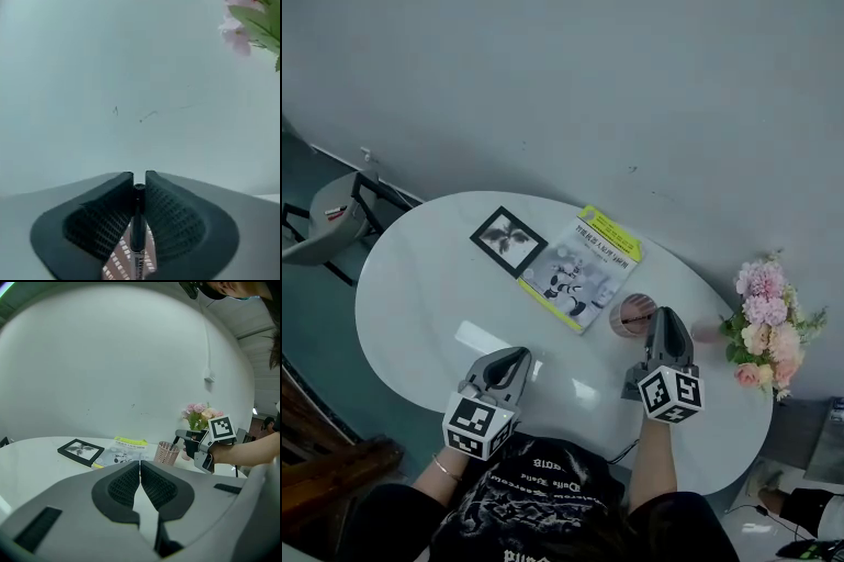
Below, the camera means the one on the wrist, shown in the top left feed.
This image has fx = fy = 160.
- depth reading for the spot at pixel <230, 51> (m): 0.21
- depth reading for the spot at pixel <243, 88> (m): 0.23
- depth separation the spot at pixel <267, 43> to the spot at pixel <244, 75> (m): 0.12
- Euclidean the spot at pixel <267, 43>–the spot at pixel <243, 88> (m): 0.14
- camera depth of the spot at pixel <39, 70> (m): 0.51
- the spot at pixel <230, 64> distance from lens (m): 0.22
